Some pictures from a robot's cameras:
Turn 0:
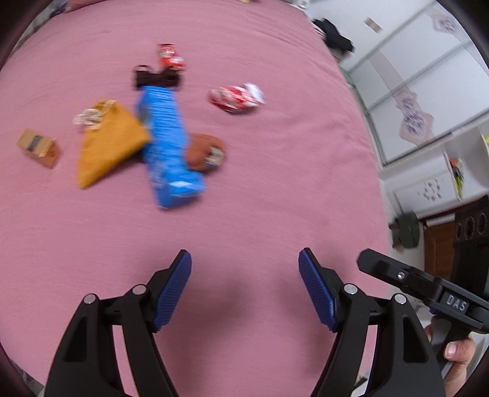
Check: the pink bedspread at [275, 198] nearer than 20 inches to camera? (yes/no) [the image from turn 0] yes
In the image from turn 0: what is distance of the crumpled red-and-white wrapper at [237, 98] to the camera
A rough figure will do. The crumpled red-and-white wrapper at [237, 98] sits about 12 inches away.
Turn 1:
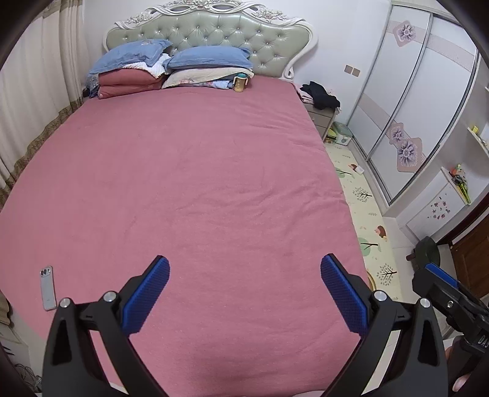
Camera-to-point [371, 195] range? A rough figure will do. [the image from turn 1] Point [371, 195] sits about 60 inches away.
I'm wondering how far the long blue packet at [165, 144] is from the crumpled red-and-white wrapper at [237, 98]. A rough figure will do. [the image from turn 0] Looks like 7 inches.
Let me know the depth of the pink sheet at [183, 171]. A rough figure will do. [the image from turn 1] Roughly 26 inches.
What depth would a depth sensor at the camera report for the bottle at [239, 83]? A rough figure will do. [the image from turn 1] 47 inches, roughly.
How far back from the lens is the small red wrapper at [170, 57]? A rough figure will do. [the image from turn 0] Approximately 11 inches.
